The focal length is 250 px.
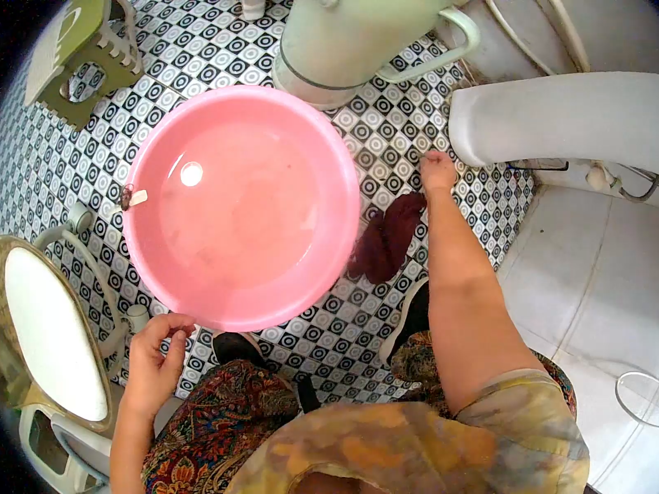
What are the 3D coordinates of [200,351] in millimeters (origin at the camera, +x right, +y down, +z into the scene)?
(-267, 205, 432)

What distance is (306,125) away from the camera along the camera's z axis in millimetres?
354

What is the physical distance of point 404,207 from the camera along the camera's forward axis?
19.00 inches

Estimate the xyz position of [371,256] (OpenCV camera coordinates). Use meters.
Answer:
(0.081, 0.018, 0.486)

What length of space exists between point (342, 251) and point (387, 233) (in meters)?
0.15

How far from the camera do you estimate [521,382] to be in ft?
0.41

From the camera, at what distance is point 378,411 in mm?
205

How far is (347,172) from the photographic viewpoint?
346 mm

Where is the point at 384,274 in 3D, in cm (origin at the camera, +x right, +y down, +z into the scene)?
(11.0, 5.6, 50.2)

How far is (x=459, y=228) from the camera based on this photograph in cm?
31.2

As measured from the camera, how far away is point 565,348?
335mm

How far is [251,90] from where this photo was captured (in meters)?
0.29

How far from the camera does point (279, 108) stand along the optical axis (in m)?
0.32
